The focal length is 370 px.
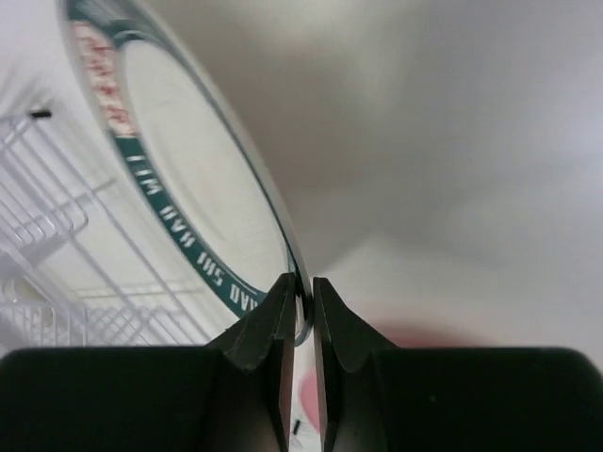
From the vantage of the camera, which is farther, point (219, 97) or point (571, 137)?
point (219, 97)

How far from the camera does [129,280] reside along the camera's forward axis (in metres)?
0.352

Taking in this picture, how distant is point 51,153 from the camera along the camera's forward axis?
0.274 m

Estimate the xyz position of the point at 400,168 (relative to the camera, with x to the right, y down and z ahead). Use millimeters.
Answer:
(38, -26, 154)

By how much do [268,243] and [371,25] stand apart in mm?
119

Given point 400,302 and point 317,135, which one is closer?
point 317,135

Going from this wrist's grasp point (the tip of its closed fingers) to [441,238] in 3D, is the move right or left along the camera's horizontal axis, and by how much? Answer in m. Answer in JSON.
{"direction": "right", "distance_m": 0.062}

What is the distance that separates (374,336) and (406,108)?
3.54 inches

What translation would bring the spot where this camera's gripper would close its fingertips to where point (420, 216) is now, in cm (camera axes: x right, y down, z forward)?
(5.2, -2.8, 1.5)

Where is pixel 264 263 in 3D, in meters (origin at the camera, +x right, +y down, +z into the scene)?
(-0.025, 0.019, 0.213)

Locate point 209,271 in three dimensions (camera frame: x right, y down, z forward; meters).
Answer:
(-0.062, 0.026, 0.231)

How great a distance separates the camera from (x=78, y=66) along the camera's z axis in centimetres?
19.6

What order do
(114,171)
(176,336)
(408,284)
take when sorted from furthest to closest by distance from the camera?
1. (176,336)
2. (114,171)
3. (408,284)

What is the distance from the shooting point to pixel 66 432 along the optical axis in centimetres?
2.9

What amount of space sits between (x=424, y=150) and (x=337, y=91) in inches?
1.62

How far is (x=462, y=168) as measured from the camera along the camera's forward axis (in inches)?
5.60

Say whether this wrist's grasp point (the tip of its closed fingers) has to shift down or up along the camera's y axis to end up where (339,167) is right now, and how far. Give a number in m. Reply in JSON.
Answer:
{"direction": "up", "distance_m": 0.050}

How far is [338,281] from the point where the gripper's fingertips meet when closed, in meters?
0.069

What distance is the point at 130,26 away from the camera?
0.525ft

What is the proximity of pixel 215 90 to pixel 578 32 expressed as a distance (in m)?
0.136

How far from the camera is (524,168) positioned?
0.132 m

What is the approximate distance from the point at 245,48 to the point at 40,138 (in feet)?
0.673

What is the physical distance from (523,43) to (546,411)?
0.383ft

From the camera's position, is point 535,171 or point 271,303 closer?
point 271,303

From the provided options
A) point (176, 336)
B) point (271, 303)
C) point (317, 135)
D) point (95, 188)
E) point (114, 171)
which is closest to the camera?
point (271, 303)

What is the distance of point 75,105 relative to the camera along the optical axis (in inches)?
8.88

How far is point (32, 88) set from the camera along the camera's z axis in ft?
0.772
